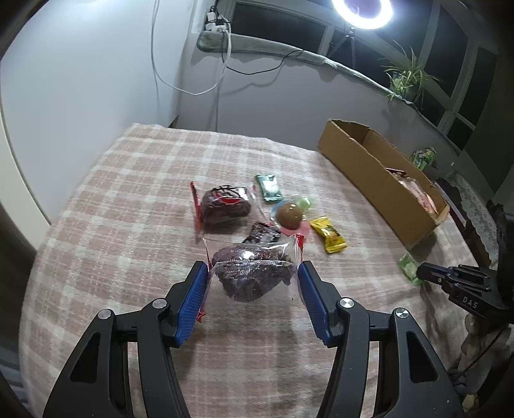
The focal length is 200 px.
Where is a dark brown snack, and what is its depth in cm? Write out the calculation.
Location: (227, 202)
Opposite edges: (200, 208), (248, 198)
Size in pixels = sqrt((248 - 200)^2 + (208 - 198)^2) = 49 px
True size ≈ 4.3 cm
Depth = focal length * true size / size in pixels = 200 * 4.3 / 49 = 17.6 cm
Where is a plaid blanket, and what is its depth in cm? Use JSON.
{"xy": [122, 241], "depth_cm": 14.8}
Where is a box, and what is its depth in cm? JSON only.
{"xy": [354, 147], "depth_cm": 26.8}
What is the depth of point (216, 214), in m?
0.168
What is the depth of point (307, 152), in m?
0.333
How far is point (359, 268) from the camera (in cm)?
18.5
